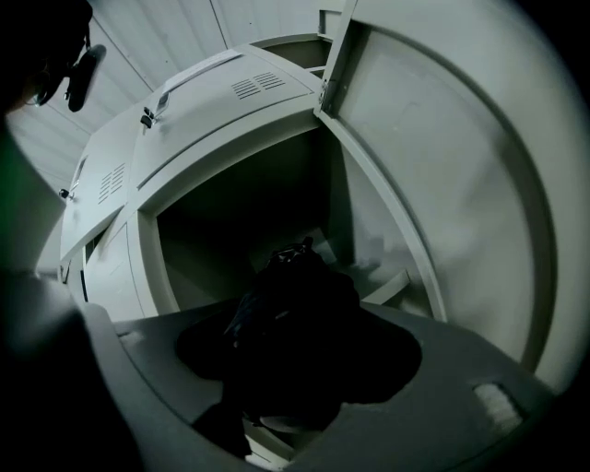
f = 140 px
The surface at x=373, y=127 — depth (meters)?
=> Around 0.088 meters
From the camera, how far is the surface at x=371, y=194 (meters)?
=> Around 0.147 meters
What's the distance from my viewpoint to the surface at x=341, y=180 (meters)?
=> Around 0.195 meters
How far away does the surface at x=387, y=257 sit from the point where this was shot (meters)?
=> Around 0.168 meters
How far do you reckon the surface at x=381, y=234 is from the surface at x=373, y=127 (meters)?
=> Around 0.125 meters
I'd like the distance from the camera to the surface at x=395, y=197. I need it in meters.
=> Around 0.095 meters
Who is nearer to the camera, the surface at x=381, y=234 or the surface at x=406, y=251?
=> The surface at x=406, y=251
